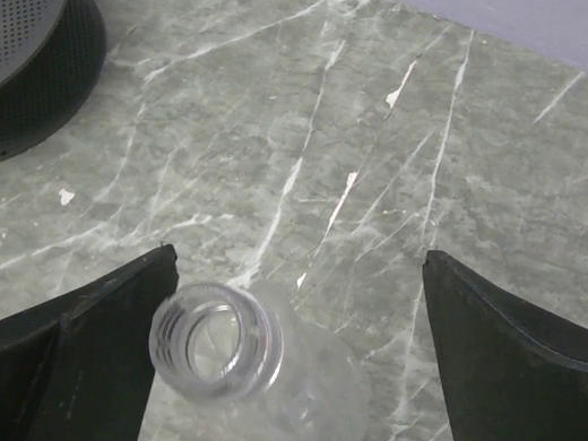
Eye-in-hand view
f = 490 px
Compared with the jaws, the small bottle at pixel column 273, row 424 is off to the left.
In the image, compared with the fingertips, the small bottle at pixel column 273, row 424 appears lower.
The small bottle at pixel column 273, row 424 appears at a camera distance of 295 mm.
